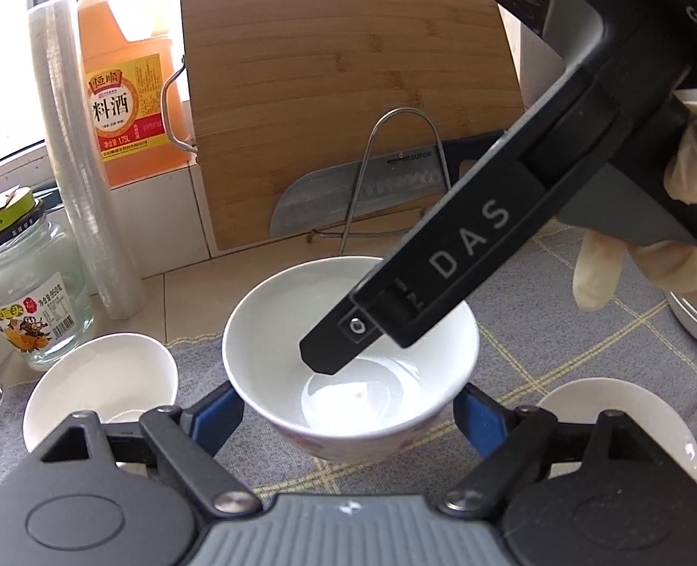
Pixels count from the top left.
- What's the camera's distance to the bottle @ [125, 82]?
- 28.7 cm.
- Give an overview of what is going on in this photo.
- A gripper with dark jaws and blue pads is positioned around a white bowl on a kitchen counter, while a black device reaches in from the right. More white bowls sit on either side. A wooden board, a knife, a glass jar and a container of orange liquid are behind them.
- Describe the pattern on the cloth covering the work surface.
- The cloth is grey with thin yellow lines crossing it in a check pattern.
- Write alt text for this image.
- A robotic gripper around a white bowl on a cloth-covered kitchen counter, with a black arm-like device extending over it.
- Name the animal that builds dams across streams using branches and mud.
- The beaver
